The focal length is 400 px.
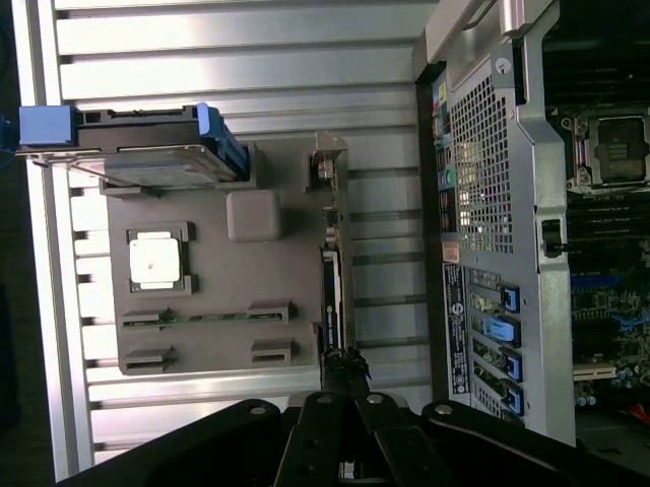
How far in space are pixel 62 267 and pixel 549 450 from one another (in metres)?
0.41

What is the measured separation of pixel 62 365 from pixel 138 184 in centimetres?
19.5

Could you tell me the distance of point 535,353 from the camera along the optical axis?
0.707 ft

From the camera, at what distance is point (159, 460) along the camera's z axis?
0.08m

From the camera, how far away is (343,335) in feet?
0.97

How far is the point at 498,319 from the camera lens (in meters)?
0.25

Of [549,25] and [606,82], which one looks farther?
[606,82]

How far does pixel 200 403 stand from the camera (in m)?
0.38

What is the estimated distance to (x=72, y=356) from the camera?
1.214ft

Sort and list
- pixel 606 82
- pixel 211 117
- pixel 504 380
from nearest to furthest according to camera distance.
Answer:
pixel 211 117 → pixel 504 380 → pixel 606 82

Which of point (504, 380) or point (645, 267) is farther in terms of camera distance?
point (645, 267)

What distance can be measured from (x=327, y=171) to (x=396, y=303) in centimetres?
15.4

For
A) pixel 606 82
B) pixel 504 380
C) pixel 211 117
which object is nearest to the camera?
pixel 211 117

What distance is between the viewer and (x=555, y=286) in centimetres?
20.7

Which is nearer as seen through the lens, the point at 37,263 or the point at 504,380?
the point at 504,380

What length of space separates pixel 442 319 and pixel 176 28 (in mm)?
360

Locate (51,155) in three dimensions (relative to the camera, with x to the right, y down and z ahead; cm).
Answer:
(-14.9, -5.1, 21.6)

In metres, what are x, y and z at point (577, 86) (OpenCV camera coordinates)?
(0.226, -0.144, 0.353)

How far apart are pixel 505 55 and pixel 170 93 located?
0.936 ft

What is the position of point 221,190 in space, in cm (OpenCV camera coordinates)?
(-9.1, -5.1, 35.5)

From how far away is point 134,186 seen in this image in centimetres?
32.3

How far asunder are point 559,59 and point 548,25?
0.16 m

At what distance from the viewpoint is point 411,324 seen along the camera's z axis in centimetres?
37.6
